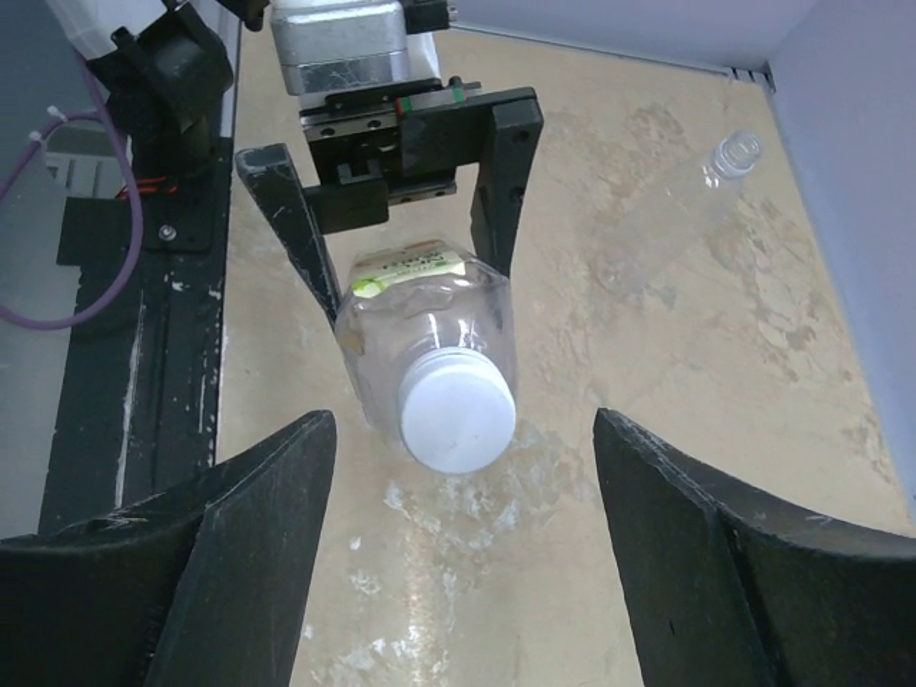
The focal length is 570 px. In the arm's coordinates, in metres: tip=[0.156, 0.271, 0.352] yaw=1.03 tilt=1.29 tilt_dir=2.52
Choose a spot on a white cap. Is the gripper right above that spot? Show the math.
White cap: at (455, 401)
Spot straight below the gripper: (434, 451)
Gap right in the picture ≈ 0.004 m
Gap up in the picture ≈ 0.014 m
Picture right, in the arm's axes = (cos(yaw), sin(yaw)) = (cos(1.03), sin(1.03)) = (0.515, 0.857)
Picture up, in the arm's axes = (-sin(yaw), cos(yaw)) = (-0.857, 0.515)
Move = gap right * picture right + gap up * picture up = 0.004 * (0.515, 0.857) + 0.014 * (-0.857, 0.515) = (-0.010, 0.011) m
New position = tip + move = (0.156, 0.271) + (-0.010, 0.011) = (0.146, 0.282) m
Length of the move = sqrt((-0.010)^2 + 0.011^2) = 0.015 m
Lined up (within 0.02 m)? 0.015 < 0.02, so yes
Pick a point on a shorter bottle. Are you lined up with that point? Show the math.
Shorter bottle: at (424, 332)
Spot straight below the gripper: (434, 451)
Gap right in the picture ≈ -0.001 m
Gap up in the picture ≈ 0.052 m
Picture right, in the arm's axes = (cos(yaw), sin(yaw)) = (cos(1.03), sin(1.03)) = (0.515, 0.857)
Picture up, in the arm's axes = (-sin(yaw), cos(yaw)) = (-0.857, 0.515)
Move = gap right * picture right + gap up * picture up = -0.001 * (0.515, 0.857) + 0.052 * (-0.857, 0.515) = (-0.045, 0.026) m
New position = tip + move = (0.156, 0.271) + (-0.045, 0.026) = (0.111, 0.297) m
Length of the move = sqrt((-0.045)^2 + 0.026^2) = 0.052 m
Lined up (within 0.02 m)? 0.052 >= 0.02, so no
